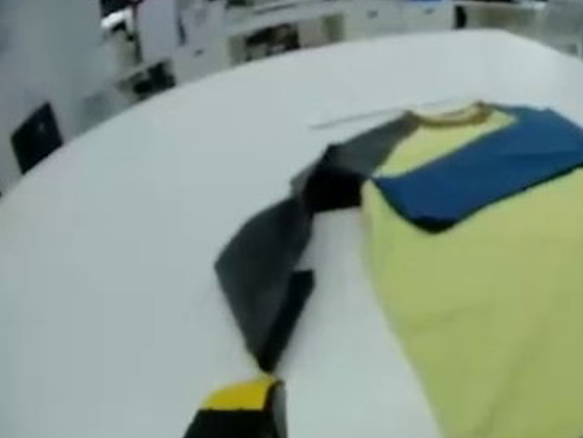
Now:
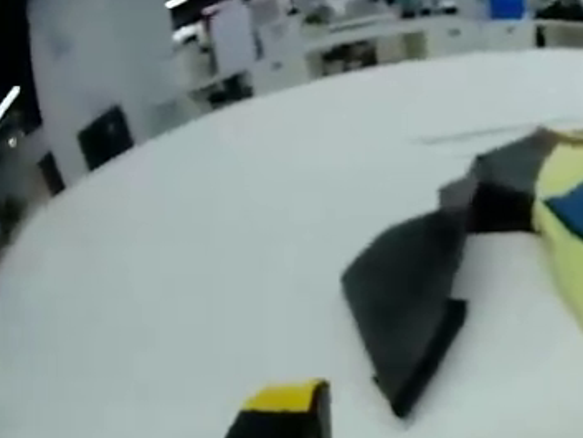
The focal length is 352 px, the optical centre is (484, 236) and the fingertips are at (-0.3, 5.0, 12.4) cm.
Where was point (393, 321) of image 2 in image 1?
[254, 303]
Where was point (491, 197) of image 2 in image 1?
[329, 181]
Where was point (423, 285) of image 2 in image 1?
[272, 262]
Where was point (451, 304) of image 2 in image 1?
[294, 279]
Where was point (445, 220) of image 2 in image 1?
[294, 205]
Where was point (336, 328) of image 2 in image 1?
[210, 312]
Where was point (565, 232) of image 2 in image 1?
[388, 212]
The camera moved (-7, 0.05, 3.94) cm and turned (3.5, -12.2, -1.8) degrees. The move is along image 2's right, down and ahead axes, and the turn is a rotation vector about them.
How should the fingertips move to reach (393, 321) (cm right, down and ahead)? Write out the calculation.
In image 1: (254, 303)
Lens distortion: too large to triangulate
Estimated depth ~ 20.1 cm
Right of the camera ~ -5.4 cm
Down from the camera ~ 5.1 cm
Offset = (right, down, depth) - fingertips = (-5.4, 5.1, 20.1) - (-0.3, 5.0, 12.4) = (-5.1, 0.1, 7.7) cm
If I closed now, would that point be between the fingertips? no
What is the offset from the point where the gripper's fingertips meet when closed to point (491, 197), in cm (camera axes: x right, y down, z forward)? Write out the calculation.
In image 1: (329, 181)
Lens distortion: too large to triangulate
Estimated depth ~ 29.8 cm
Right of the camera = (x - centre x) * depth / focal length = (491 - 484) * 29.8 / 352 = 0.6 cm
Down from the camera = (y - centre y) * depth / focal length = (197 - 236) * 29.8 / 352 = -3.3 cm
Offset = (right, down, depth) - fingertips = (0.6, -3.3, 29.8) - (-0.3, 5.0, 12.4) = (0.9, -8.3, 17.4) cm
If I closed now, would that point be between the fingertips? no
